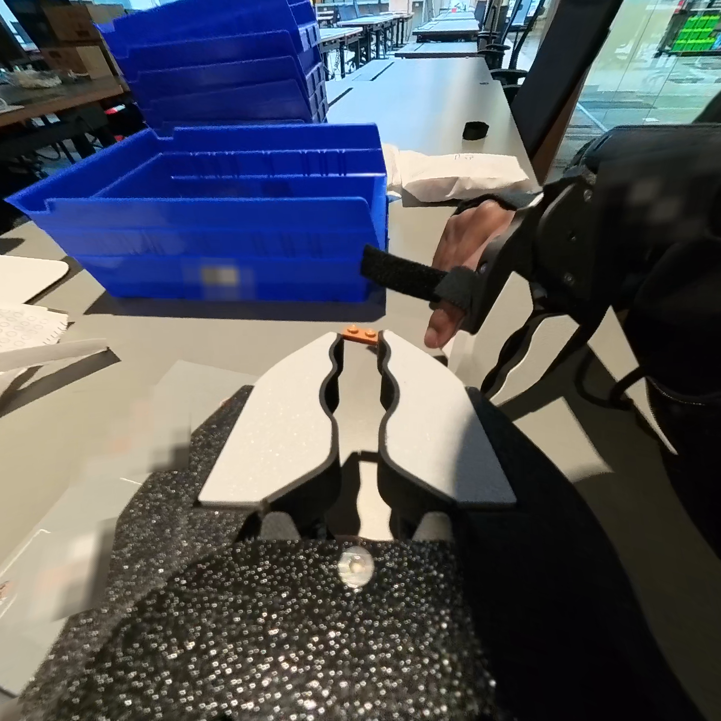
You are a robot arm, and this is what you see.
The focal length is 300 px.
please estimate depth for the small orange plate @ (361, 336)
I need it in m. ~0.137 m.
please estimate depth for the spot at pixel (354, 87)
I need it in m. ~1.265 m.
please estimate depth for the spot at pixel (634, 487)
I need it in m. ~0.179 m.
